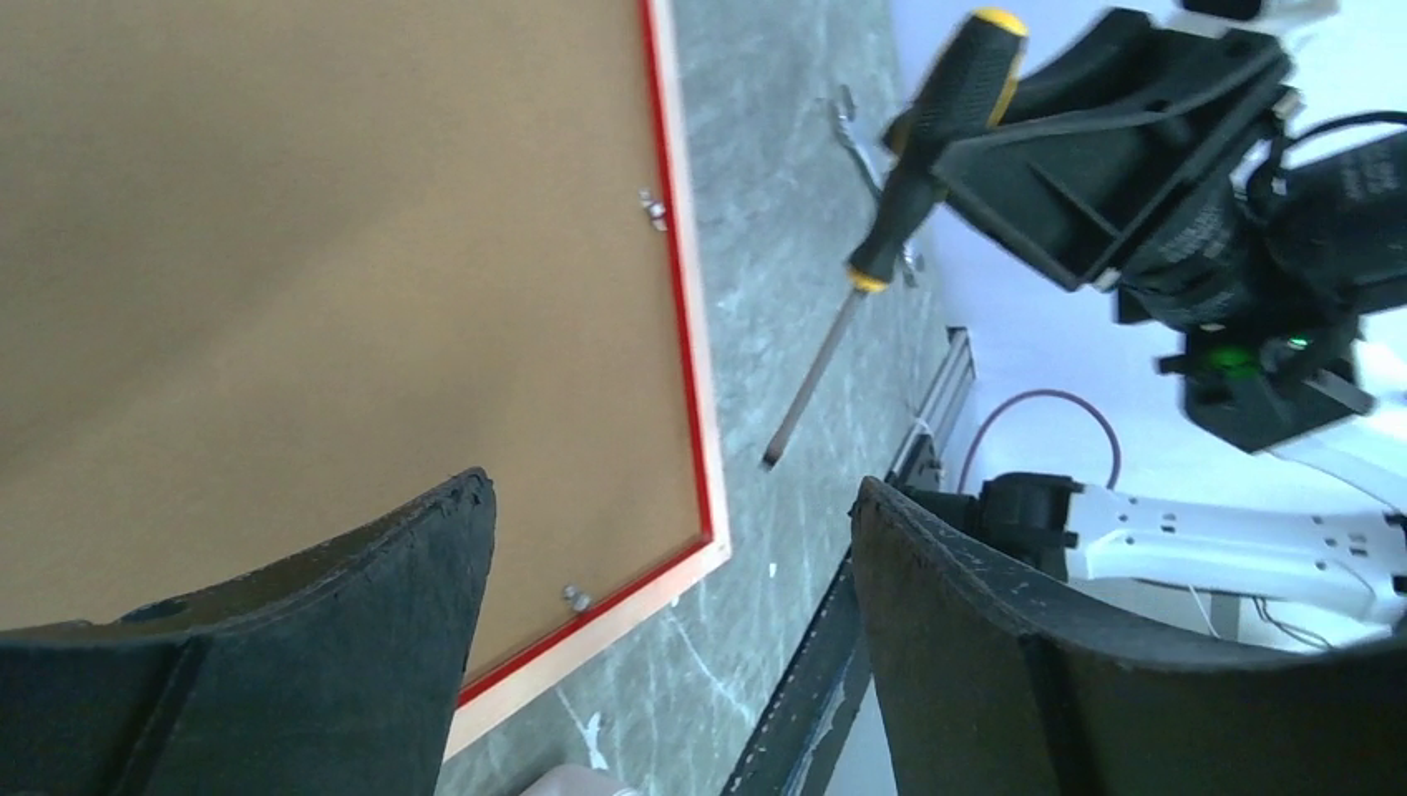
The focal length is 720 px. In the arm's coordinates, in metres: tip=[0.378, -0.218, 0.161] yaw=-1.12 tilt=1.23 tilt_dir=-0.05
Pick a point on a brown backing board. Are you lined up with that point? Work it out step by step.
Brown backing board: at (339, 299)
Going straight down, the gripper lands at: (338, 474)
Gap right in the image ≈ -0.005 m
Gap up in the image ≈ 0.056 m
Image right, in the arm's axes = (cos(yaw), sin(yaw)) = (cos(-1.12), sin(-1.12)) = (0.436, -0.900)
Image up, in the arm's axes = (-sin(yaw), cos(yaw)) = (0.900, 0.436)
Move = gap right × image right + gap up × image up = -0.005 × (0.436, -0.900) + 0.056 × (0.900, 0.436) = (0.048, 0.029) m
Target = tip + move = (0.378, -0.218) + (0.048, 0.029) = (0.426, -0.189) m
Length of the move = √(0.048² + 0.029²) = 0.056 m
Lined up (within 0.02 m)? 0.056 ≥ 0.02, so no
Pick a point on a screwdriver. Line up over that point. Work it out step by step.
Screwdriver: at (959, 103)
Going straight down, the gripper lands at: (338, 474)
Gap right in the image ≈ 0.118 m
Gap up in the image ≈ 0.126 m
Image right, in the arm's axes = (cos(yaw), sin(yaw)) = (cos(-1.12), sin(-1.12)) = (0.436, -0.900)
Image up, in the arm's axes = (-sin(yaw), cos(yaw)) = (0.900, 0.436)
Move = gap right × image right + gap up × image up = 0.118 × (0.436, -0.900) + 0.126 × (0.900, 0.436) = (0.165, -0.051) m
Target = tip + move = (0.378, -0.218) + (0.165, -0.051) = (0.543, -0.269) m
Length of the move = √(0.165² + (-0.051)²) = 0.173 m
Lined up before moving (within 0.02 m)? 0.173 ≥ 0.02, so no
